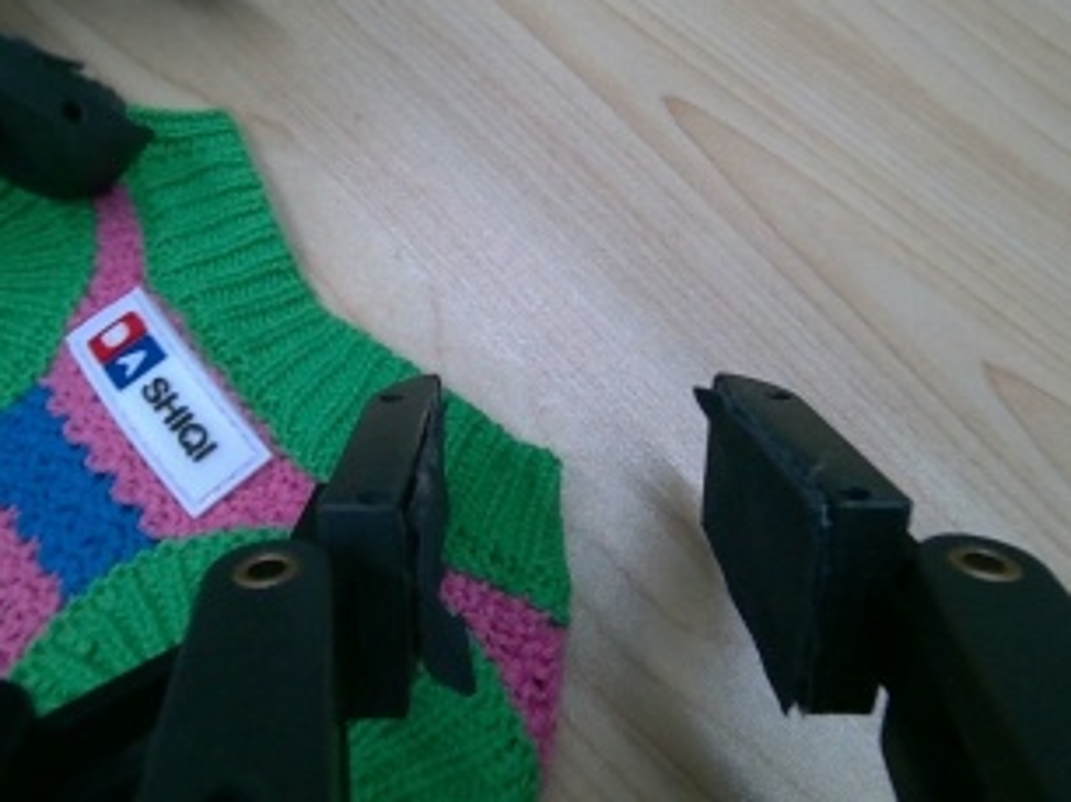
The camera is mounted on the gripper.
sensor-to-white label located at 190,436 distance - 11cm
